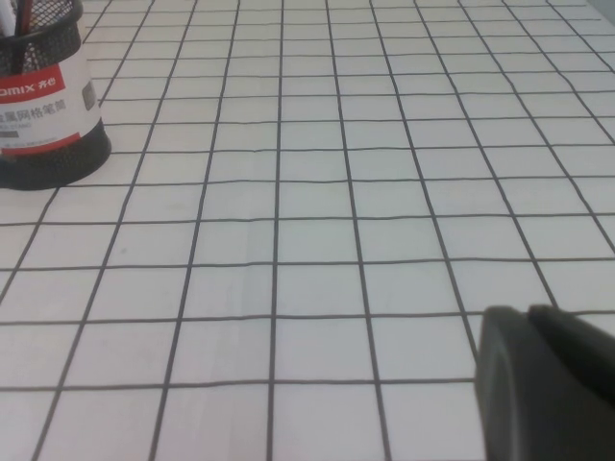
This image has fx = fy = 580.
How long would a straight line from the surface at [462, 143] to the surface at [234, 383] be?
Roughly 24.6 centimetres

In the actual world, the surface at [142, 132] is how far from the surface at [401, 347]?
Roughly 26.2 centimetres

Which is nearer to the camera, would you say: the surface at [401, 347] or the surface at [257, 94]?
The surface at [401, 347]

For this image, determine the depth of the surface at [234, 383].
Roughly 26.2 centimetres

